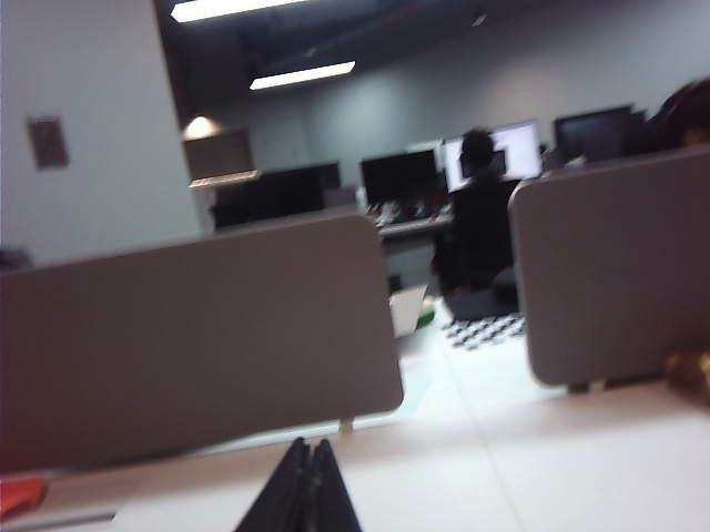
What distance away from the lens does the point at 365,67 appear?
569.7cm

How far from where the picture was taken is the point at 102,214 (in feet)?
7.690

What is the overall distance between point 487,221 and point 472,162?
39.6 cm

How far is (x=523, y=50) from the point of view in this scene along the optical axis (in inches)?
205.28

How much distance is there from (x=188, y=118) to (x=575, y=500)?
229.88 inches

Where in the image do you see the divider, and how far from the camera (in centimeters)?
[200,331], 76.8 centimeters

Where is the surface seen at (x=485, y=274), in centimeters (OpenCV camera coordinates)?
(83.4, 6.7, 339.2)

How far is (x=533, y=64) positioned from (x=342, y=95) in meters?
2.078

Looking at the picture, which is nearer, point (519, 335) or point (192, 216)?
point (519, 335)

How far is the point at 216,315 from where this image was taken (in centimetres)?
76.2

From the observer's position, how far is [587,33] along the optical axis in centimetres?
501.6

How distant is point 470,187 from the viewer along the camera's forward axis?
3287 millimetres

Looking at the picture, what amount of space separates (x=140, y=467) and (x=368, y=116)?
5394 mm

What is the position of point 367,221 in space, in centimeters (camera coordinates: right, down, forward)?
(0.9, -6.3, 73.3)

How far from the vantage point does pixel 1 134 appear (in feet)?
7.053

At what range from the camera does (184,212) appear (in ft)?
8.269

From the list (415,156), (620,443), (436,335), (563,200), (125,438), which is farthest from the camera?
(415,156)

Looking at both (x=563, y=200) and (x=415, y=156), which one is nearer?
(x=563, y=200)
